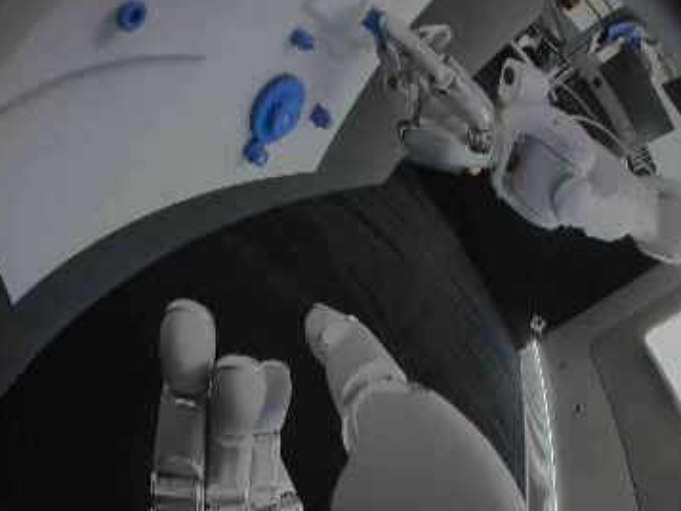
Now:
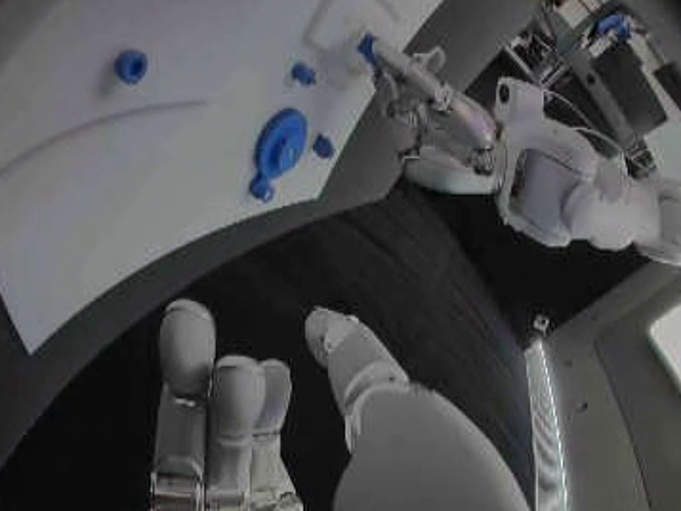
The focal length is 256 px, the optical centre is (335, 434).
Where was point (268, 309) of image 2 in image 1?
[262, 291]
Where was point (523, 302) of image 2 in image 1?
[520, 302]
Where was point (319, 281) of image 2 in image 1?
[316, 266]
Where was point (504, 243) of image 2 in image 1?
[503, 242]
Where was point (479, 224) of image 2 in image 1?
[479, 224]
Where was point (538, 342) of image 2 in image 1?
[534, 342]
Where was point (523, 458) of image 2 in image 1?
[516, 458]
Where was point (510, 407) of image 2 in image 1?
[504, 405]
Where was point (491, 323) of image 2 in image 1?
[488, 321]
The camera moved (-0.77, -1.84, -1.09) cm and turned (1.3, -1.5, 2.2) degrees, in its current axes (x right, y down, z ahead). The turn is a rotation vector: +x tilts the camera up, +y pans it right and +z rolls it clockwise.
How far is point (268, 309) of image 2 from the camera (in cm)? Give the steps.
In image 1: (262, 291)
Lens distortion: too large to triangulate
Estimated depth ≈ 83.9 cm
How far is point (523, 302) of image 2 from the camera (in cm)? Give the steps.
In image 1: (520, 302)
Lens distortion: too large to triangulate
Estimated depth ≈ 220.1 cm
